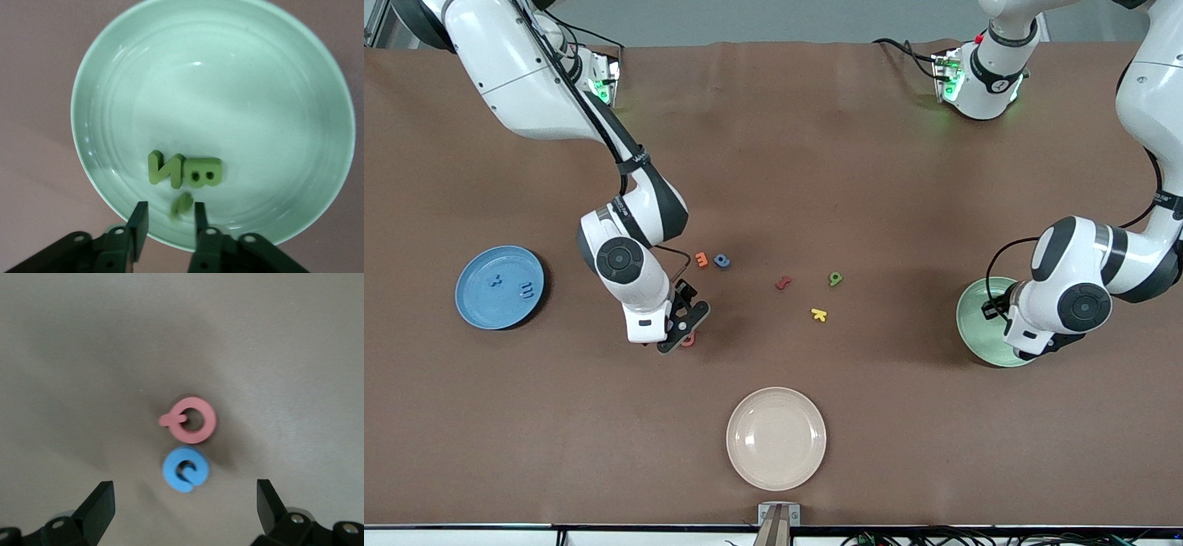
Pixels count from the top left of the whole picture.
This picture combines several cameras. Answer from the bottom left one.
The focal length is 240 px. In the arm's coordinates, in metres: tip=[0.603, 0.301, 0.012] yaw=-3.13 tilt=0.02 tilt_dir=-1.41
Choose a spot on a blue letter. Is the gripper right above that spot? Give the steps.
Blue letter: pixel (185, 470)
Going straight down, the gripper lands at: (186, 478)
Offset right in the image ≈ -0.001 m
Offset up in the image ≈ 0.007 m
Image right, in the arm's axes = (cos(yaw), sin(yaw)) = (cos(-3.13), sin(-3.13)) = (-1.000, -0.012)
Image up, in the arm's axes = (-sin(yaw), cos(yaw)) = (0.012, -1.000)
Move = offset right · image right + offset up · image up = -0.001 · (-1.000, -0.012) + 0.007 · (0.012, -1.000) = (0.001, -0.007) m
Target = tip + move = (0.603, 0.301) + (0.001, -0.007) = (0.604, 0.294) m
Distance to move = √(0.001² + (-0.007)²) = 0.007 m
Lined up (within 0.02 m)? 0.007 < 0.02, so yes
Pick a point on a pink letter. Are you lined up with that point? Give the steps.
Pink letter: pixel (193, 420)
Going straight down, the gripper lands at: (186, 478)
Offset right in the image ≈ 0.004 m
Offset up in the image ≈ 0.041 m
Image right, in the arm's axes = (cos(yaw), sin(yaw)) = (cos(-3.13), sin(-3.13)) = (-1.000, -0.012)
Image up, in the arm's axes = (-sin(yaw), cos(yaw)) = (0.012, -1.000)
Move = offset right · image right + offset up · image up = 0.004 · (-1.000, -0.012) + 0.041 · (0.012, -1.000) = (-0.004, -0.041) m
Target = tip + move = (0.603, 0.301) + (-0.004, -0.041) = (0.599, 0.260) m
Distance to move = √((-0.004)² + (-0.041)²) = 0.041 m
Lined up (within 0.02 m)? 0.041 ≥ 0.02, so no
